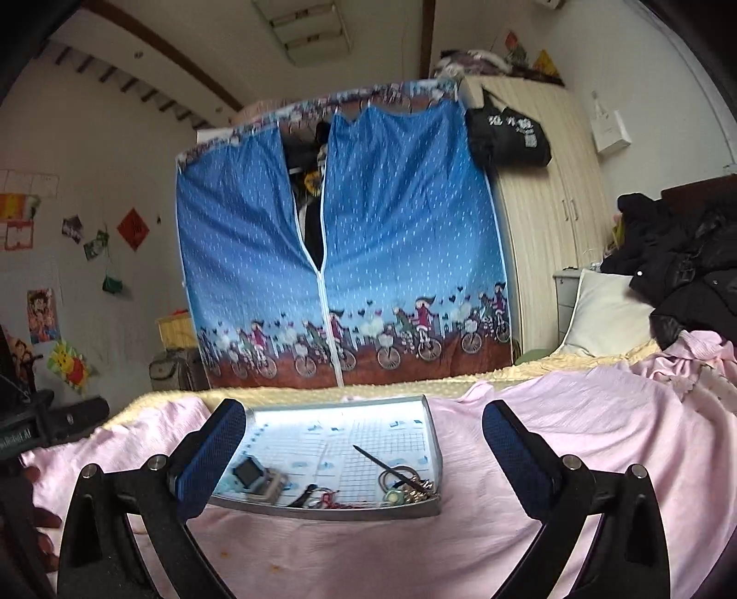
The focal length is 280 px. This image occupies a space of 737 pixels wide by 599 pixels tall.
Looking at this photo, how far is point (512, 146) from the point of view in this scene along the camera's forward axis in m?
0.86

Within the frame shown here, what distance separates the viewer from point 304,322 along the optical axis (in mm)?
1172

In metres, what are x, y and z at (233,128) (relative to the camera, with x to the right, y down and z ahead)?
(-0.682, -1.006, 1.115)

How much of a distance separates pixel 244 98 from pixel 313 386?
345.6cm

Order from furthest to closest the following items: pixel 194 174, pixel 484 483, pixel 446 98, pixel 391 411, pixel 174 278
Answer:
pixel 174 278
pixel 194 174
pixel 446 98
pixel 391 411
pixel 484 483

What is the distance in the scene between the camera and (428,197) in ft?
3.41

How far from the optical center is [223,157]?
44.53 inches

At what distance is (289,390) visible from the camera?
69.8 centimetres

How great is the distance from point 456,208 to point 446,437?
3.025 feet

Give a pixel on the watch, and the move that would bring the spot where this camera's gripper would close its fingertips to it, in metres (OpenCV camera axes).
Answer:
[258, 475], offset (-0.135, 0.159, 0.174)

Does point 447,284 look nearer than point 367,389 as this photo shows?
No

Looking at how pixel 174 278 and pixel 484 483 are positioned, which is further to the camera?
pixel 174 278

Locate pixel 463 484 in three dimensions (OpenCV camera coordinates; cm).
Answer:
(11.9, 19.8, 28.6)

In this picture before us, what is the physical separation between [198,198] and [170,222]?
66.06 inches

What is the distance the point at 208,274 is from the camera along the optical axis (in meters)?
1.22

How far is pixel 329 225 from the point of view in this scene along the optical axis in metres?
1.14

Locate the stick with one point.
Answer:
[391,470]

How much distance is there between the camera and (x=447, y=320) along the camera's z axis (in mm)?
1099

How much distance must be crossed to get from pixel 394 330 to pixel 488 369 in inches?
17.93
